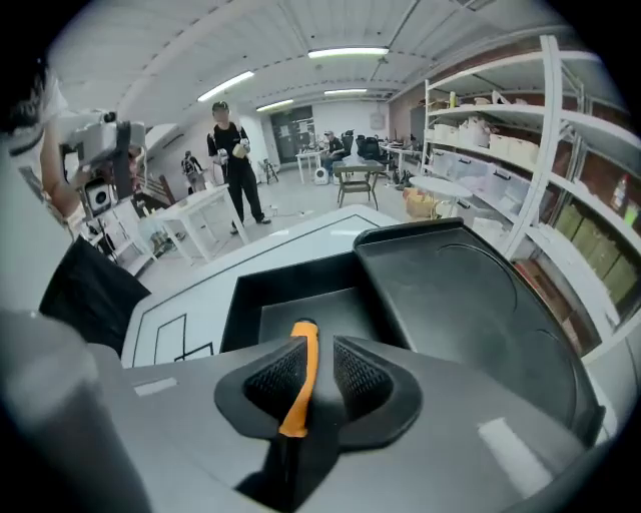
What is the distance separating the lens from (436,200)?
1728 millimetres

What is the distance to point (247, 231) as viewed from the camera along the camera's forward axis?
2176 millimetres

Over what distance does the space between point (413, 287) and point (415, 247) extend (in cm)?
4.6

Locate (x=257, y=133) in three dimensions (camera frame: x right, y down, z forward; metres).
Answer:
(-2.278, -4.636, 4.438)

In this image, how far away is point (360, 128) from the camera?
181.31 inches

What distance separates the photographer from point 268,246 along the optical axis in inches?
11.36

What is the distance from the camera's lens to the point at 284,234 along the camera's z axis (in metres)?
0.31

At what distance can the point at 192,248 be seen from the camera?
2.03 m

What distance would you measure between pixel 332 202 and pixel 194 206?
6.742 ft

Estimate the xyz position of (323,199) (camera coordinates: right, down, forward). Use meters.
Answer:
(0.067, -1.099, 2.712)

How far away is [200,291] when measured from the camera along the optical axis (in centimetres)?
22.5

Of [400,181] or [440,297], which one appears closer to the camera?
[440,297]

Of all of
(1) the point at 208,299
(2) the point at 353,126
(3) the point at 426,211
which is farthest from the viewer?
(2) the point at 353,126

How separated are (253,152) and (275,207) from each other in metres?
3.49

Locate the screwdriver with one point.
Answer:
(310, 363)

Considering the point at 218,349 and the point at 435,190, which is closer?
the point at 218,349

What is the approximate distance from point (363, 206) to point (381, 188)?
122.06 inches

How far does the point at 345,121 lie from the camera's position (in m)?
4.50
